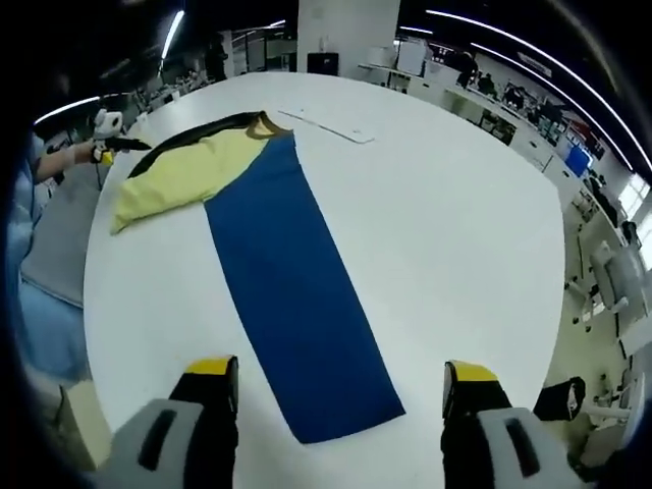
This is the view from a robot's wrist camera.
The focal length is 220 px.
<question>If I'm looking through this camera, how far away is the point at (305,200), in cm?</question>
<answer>25.3 cm</answer>
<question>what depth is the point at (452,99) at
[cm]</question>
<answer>155.1 cm</answer>
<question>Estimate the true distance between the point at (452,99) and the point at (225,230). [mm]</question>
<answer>2528 mm</answer>
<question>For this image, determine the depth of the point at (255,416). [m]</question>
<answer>0.126 m</answer>
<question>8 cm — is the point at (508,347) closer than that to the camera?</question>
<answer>No</answer>
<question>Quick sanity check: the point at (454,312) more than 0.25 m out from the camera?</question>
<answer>No</answer>
